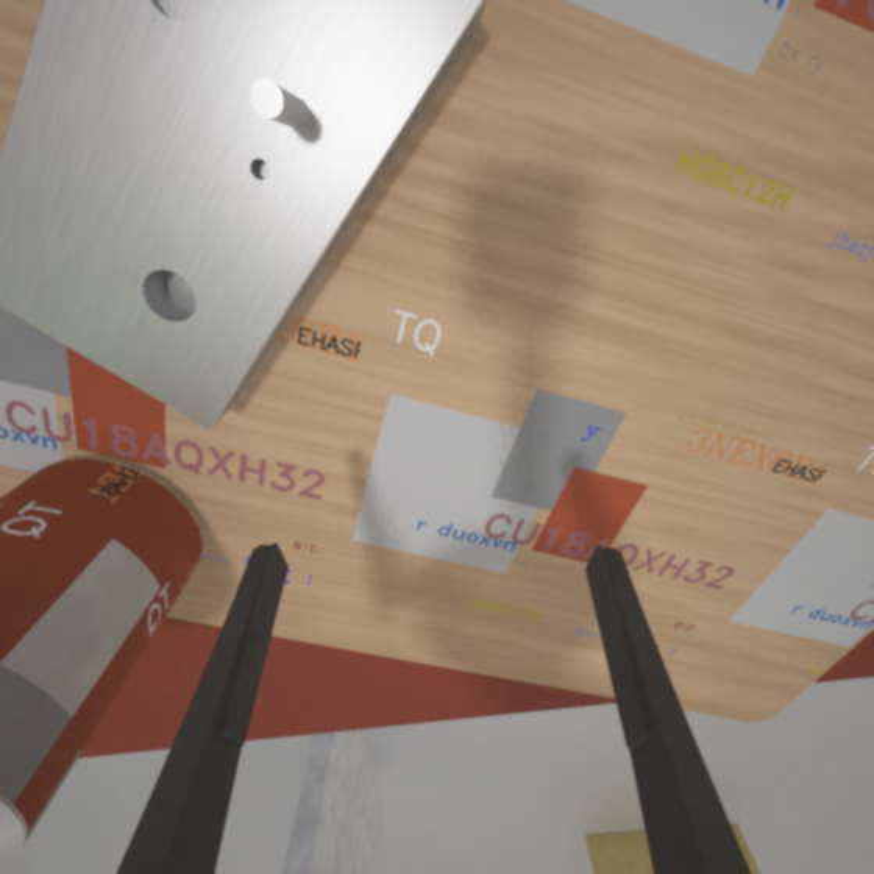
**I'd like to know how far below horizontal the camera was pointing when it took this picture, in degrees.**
61°

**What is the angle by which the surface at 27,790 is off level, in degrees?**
90°

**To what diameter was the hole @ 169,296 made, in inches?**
0.6 inches

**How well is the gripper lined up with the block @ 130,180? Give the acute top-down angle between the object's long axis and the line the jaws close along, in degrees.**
52°

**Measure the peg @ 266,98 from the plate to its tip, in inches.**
0.9 inches

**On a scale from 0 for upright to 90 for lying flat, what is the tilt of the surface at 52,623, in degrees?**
0°

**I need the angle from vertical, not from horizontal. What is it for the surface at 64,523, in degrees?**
0°

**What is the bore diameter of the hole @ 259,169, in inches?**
0.2 inches

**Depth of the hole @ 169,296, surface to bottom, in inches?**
0.5 inches

